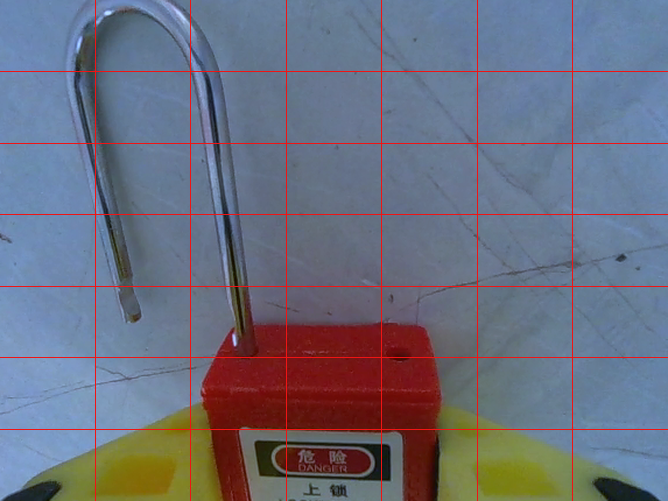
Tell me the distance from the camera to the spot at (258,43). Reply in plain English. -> Roughly 7.0 cm from the viewpoint.
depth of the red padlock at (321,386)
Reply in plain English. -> The red padlock at (321,386) sits about 7.1 cm away.
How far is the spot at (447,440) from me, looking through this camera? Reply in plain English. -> Looks like 7.4 cm.
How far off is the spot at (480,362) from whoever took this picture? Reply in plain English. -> Close to 9.0 cm.
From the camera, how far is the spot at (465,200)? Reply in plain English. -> Approximately 7.7 cm.
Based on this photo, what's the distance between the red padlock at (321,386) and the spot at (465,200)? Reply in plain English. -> Somewhere around 3.8 cm.
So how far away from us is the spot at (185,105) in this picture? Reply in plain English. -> Roughly 7.5 cm.
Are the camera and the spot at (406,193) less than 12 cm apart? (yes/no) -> Yes.
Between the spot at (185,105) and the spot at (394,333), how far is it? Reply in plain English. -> 5.4 cm
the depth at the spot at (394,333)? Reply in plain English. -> Approximately 8.5 cm.
